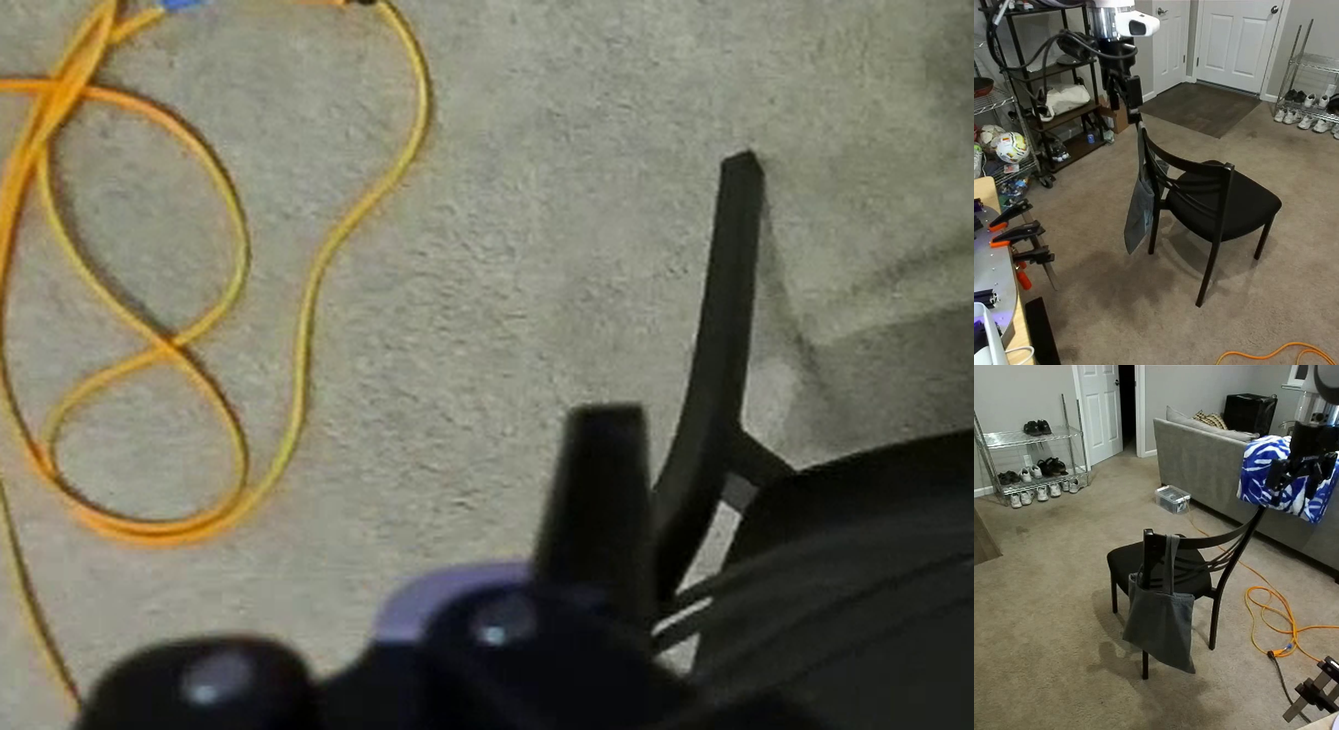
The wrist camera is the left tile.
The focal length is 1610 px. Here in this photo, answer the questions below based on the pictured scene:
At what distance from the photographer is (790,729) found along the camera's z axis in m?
0.095

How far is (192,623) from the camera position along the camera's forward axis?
146.4 cm

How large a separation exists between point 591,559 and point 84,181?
124.8cm

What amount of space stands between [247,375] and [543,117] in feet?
1.084

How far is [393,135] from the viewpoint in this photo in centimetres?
125.8

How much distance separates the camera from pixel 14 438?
1.429 meters

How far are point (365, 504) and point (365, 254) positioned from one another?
0.721ft

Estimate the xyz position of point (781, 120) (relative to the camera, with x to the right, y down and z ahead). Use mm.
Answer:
(220, -184, 1187)

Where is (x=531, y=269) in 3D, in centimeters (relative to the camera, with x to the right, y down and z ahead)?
(3.7, -7.5, 127.5)

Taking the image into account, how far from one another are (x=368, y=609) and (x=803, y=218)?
510 millimetres

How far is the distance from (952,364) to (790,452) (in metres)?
0.152

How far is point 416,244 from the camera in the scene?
1.289 meters

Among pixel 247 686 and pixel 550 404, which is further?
pixel 550 404

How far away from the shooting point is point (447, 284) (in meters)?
1.296

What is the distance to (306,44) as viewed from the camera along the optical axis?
1246 mm

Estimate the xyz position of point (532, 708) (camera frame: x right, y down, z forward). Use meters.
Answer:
(0.003, 0.023, 0.108)

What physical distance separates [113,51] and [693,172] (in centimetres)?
44.4

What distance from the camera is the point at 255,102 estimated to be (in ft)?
4.171

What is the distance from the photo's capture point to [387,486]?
137.5cm
